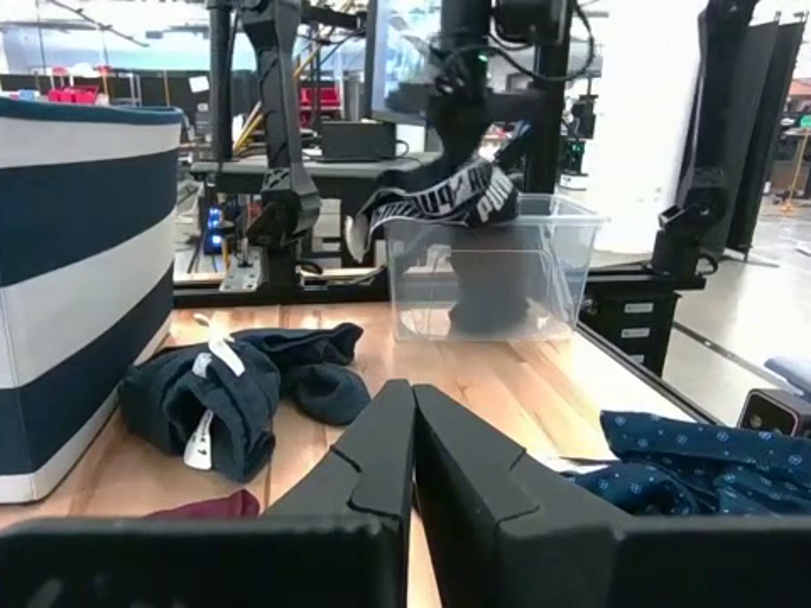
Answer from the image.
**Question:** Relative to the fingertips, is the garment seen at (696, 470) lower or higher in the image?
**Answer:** lower

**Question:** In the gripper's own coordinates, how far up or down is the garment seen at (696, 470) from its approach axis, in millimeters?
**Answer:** 169 down

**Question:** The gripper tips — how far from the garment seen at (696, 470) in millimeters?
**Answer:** 341

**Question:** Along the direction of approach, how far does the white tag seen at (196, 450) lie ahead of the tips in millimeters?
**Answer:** 275

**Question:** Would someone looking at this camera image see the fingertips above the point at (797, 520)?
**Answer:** yes

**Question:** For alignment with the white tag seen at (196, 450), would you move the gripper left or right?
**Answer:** left

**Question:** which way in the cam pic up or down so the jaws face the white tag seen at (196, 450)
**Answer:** down

